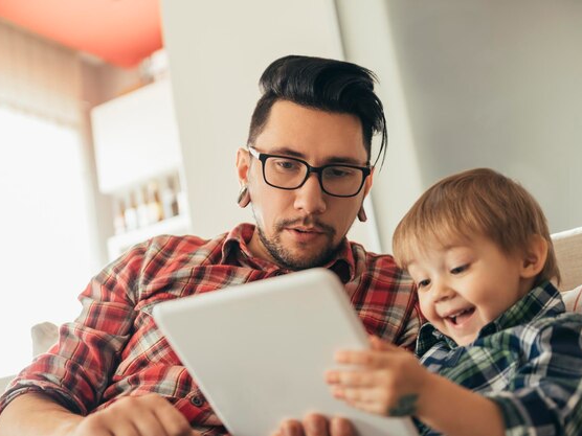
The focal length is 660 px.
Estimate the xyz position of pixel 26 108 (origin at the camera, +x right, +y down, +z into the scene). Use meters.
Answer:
(-1.77, -0.74, 4.46)

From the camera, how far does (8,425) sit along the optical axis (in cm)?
112

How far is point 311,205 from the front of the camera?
4.22ft

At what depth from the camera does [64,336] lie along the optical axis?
4.24ft

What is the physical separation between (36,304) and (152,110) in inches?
58.2

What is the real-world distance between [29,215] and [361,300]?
3.57 metres

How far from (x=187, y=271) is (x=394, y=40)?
3.78 feet

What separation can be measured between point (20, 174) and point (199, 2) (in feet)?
7.73

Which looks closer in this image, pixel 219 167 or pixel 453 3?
pixel 453 3

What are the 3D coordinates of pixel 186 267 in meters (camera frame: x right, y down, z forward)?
(-0.20, 0.10, 1.31)

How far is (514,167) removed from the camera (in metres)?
1.85

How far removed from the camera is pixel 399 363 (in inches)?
24.5

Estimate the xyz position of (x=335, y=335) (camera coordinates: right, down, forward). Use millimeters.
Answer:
(43, 113, 641)

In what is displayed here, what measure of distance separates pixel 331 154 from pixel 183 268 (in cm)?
37

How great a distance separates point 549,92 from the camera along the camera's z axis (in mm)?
1845

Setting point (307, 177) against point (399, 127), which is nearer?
point (307, 177)

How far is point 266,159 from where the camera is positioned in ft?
4.46

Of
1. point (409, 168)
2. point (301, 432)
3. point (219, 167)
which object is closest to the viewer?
point (301, 432)

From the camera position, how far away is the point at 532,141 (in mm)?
1844

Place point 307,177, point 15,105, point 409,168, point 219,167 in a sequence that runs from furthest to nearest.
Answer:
point 15,105 > point 219,167 > point 409,168 > point 307,177

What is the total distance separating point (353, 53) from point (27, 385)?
142cm

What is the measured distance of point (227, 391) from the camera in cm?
78

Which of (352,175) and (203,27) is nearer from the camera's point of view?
(352,175)
